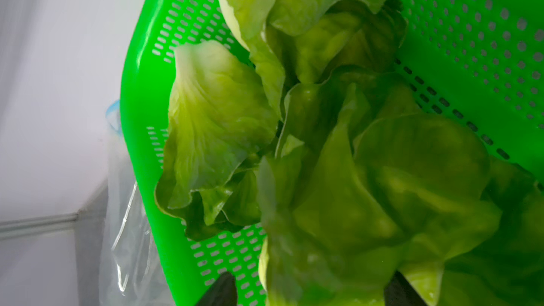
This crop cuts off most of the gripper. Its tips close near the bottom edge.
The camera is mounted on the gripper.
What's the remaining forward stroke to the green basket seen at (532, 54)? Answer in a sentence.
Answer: Along where the gripper points, the separation between its tips and the green basket seen at (532, 54) is 5.7 cm.
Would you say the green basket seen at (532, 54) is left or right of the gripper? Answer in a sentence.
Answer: To reach the green basket seen at (532, 54), the hand has to go right.
